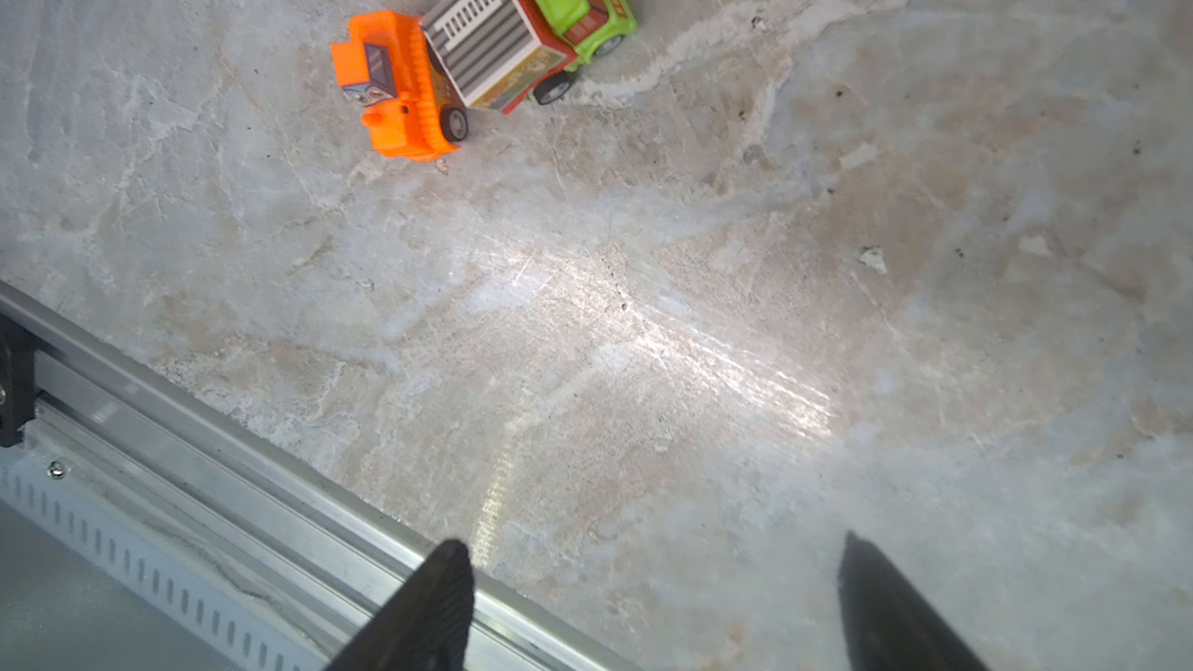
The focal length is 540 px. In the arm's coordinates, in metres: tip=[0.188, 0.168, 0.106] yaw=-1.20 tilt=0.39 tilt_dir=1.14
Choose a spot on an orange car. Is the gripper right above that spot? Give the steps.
Orange car: at (415, 116)
Where the gripper would land: (728, 364)
Error right in the picture ≈ -0.103 m
Error up in the picture ≈ 0.078 m
Picture right, in the arm's axes = (cos(yaw), sin(yaw)) = (cos(-1.20), sin(-1.20)) = (0.362, -0.932)
Picture up, in the arm's axes = (-sin(yaw), cos(yaw)) = (0.932, 0.362)
Move = error right × picture right + error up × picture up = -0.103 × (0.362, -0.932) + 0.078 × (0.932, 0.362) = (0.035, 0.124) m
Target = tip + move = (0.188, 0.168) + (0.035, 0.124) = (0.223, 0.292) m
Distance to move = √(0.035² + 0.124²) = 0.129 m
Lined up (within 0.02 m)? 0.129 ≥ 0.02, so no
